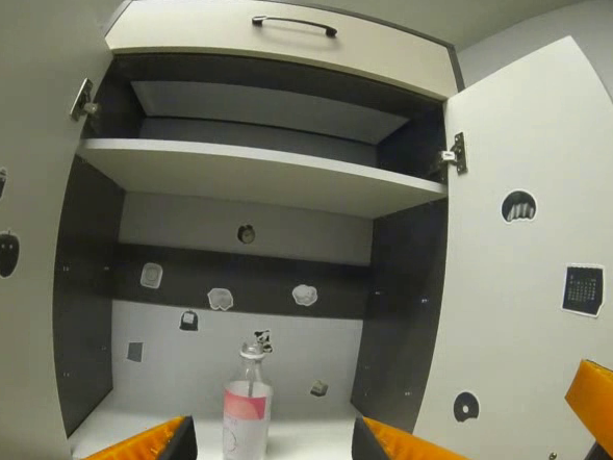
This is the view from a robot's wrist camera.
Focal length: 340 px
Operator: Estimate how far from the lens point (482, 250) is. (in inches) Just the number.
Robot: 12.6
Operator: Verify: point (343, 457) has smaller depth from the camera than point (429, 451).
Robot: no
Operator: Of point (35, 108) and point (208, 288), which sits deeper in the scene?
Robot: point (208, 288)
